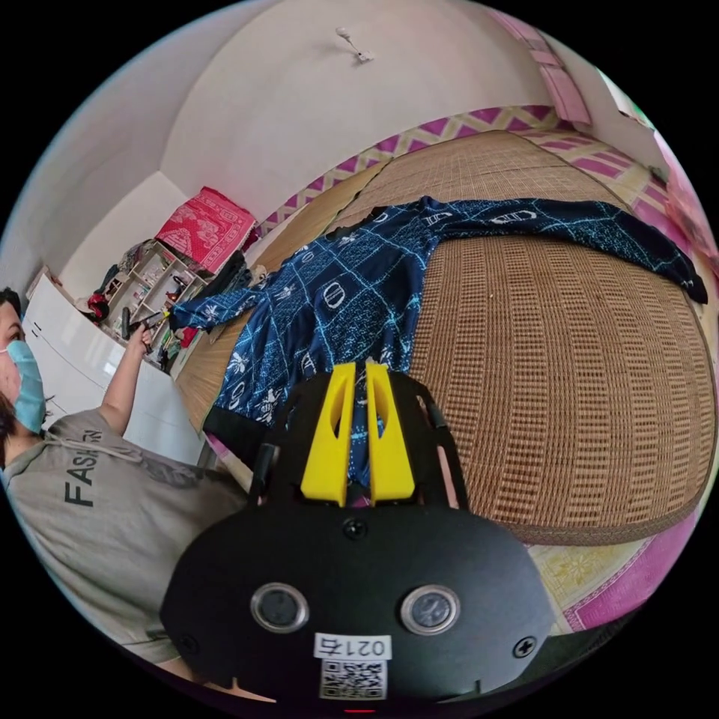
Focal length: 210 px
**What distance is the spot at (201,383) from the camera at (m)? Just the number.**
0.668

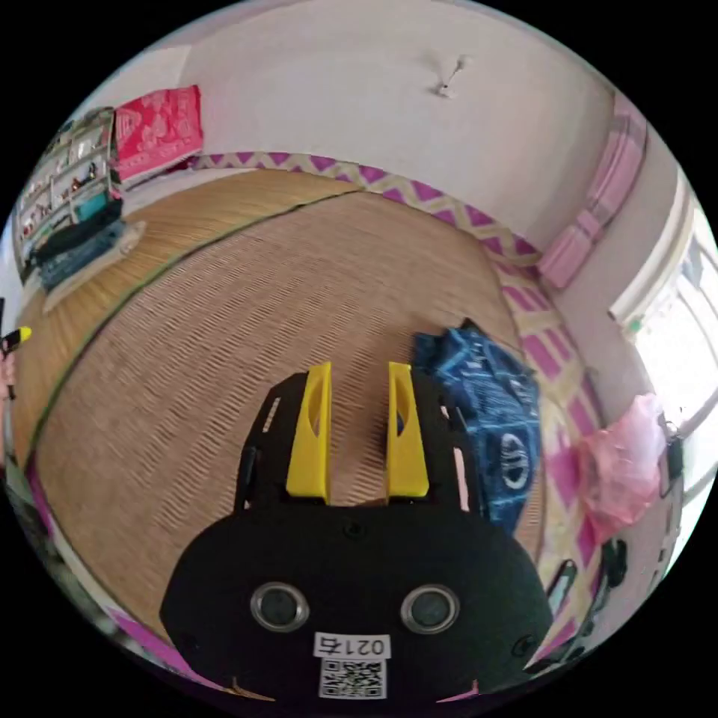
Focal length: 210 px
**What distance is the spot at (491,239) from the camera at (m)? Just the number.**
1.220

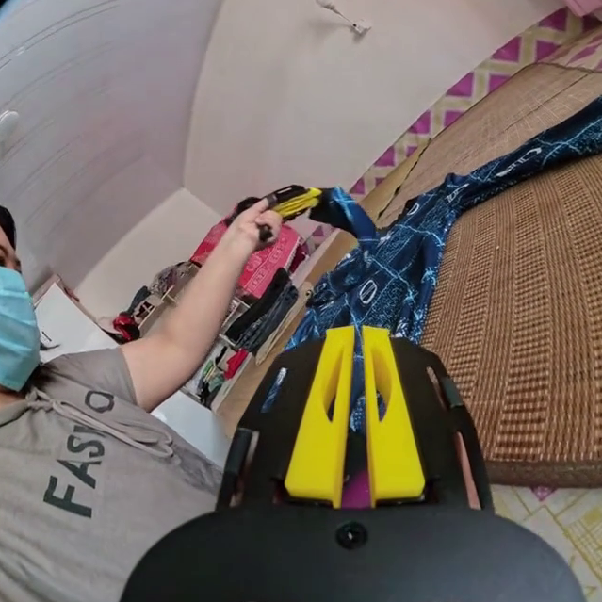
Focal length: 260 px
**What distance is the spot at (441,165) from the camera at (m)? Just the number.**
0.836

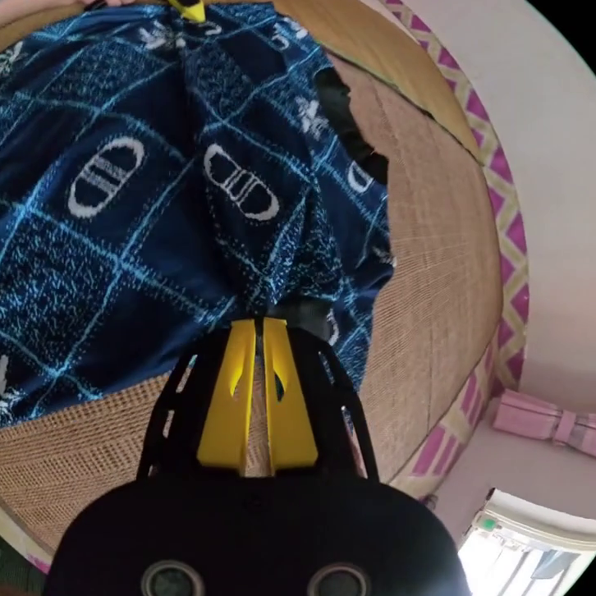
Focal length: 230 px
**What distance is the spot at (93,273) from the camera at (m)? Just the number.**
0.144

